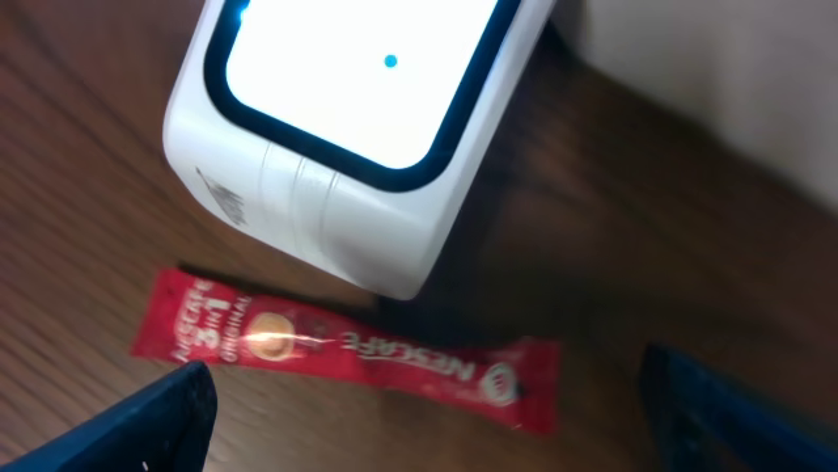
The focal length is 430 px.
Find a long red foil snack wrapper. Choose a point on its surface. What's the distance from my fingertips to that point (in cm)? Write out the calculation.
Where the fingertips would meet: at (414, 390), depth ≈ 9.5 cm
Long red foil snack wrapper: at (216, 325), depth ≈ 15.2 cm
Ahead = object depth − fingertip depth = 15.2 − 9.5 = 5.7 cm
Right of the fingertips ≈ -7.1 cm
Down from the fingertips ≈ -0.2 cm
Straight-line distance = √(ahead² + right² + down²) = √(5.7² + (-7.1)² + (-0.2)²) = 9.1 cm
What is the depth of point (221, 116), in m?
0.109
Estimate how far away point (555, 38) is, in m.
0.196
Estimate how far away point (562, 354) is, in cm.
17.0
